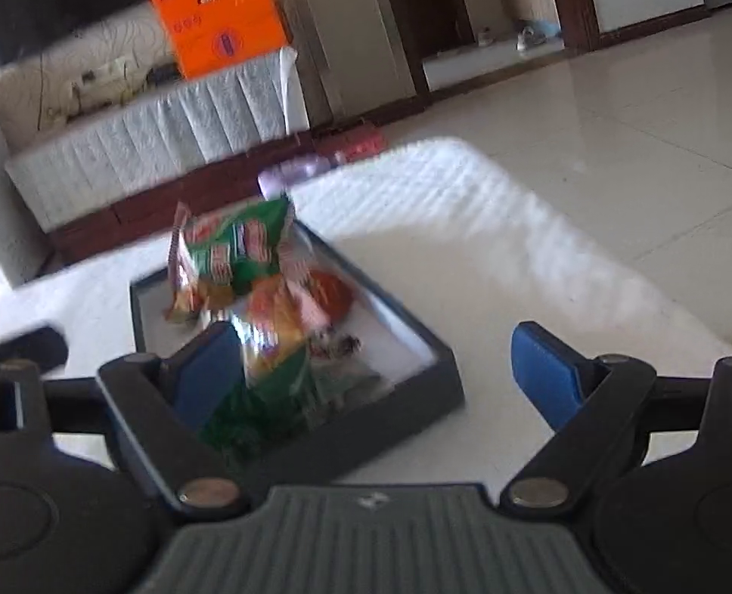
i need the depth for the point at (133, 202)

Roughly 203 centimetres.

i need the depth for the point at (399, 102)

Roughly 242 centimetres.

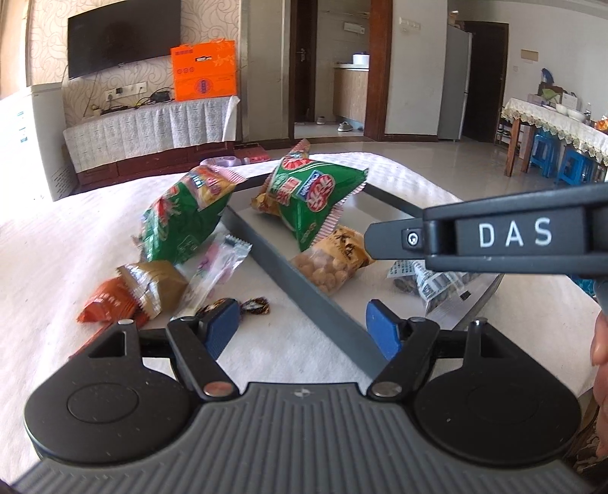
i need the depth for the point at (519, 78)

Roughly 281 centimetres.

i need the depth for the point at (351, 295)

Roughly 24 centimetres.

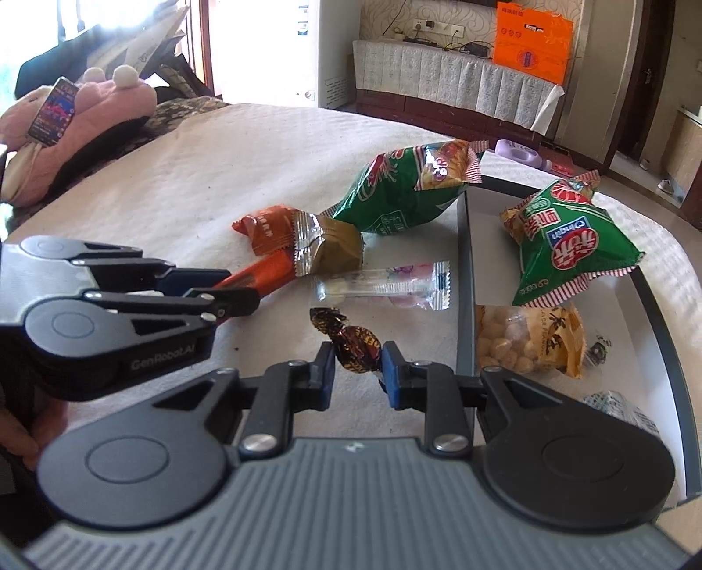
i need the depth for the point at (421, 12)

Roughly 164 centimetres.

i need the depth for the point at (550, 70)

Roughly 123 centimetres.

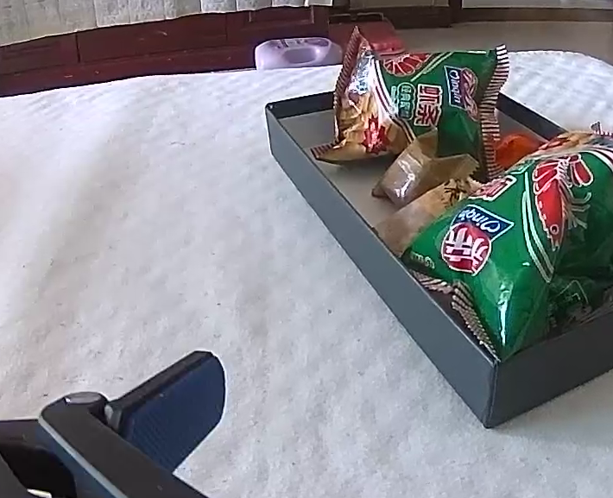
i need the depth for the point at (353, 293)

Roughly 36 centimetres.

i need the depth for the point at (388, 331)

Roughly 33 centimetres.

